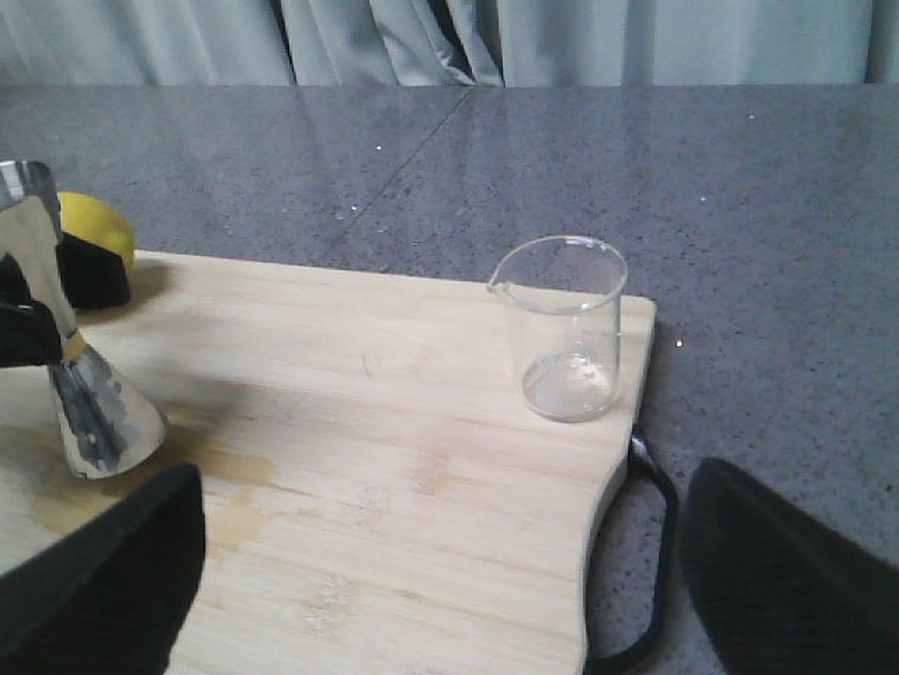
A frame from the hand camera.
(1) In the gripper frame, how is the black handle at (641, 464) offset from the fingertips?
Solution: 7.3 cm right, 7.4 cm down, 13.1 cm forward
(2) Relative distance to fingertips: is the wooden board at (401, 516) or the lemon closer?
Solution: The wooden board
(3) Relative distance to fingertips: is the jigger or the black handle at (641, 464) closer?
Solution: The black handle
